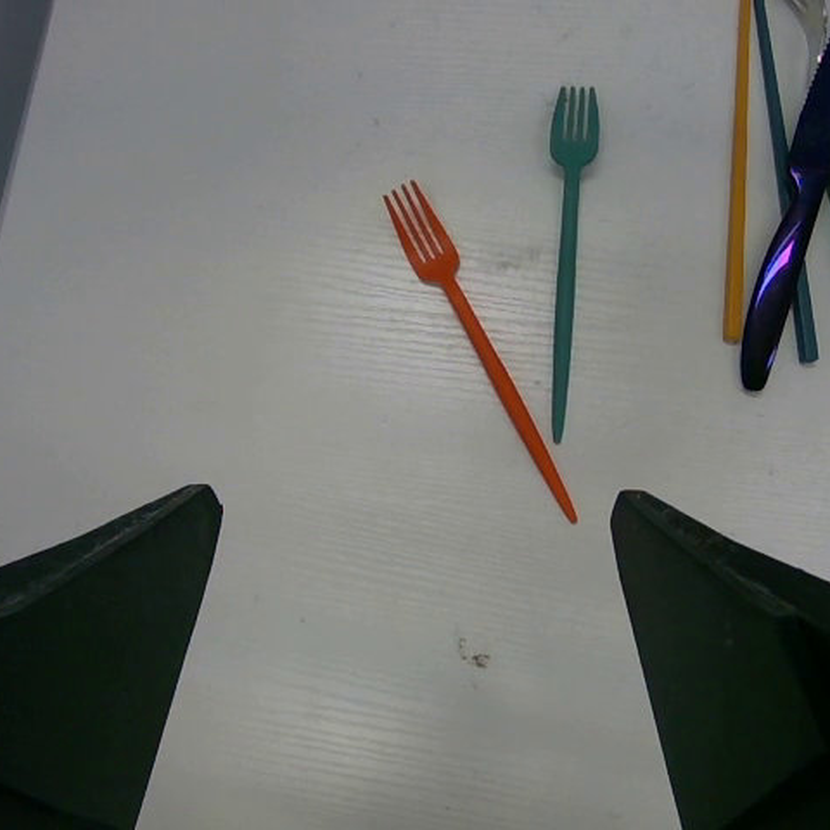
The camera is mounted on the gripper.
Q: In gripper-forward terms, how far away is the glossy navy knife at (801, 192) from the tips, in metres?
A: ~0.194 m.
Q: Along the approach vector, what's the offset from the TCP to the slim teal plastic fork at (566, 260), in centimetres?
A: ~18.2 cm.
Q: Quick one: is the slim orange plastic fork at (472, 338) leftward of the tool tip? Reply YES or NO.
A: NO.
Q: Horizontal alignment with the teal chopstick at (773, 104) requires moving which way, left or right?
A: Right.
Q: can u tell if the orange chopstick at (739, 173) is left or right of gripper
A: Right.
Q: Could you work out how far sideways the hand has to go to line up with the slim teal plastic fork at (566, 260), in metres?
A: 0.065 m right.
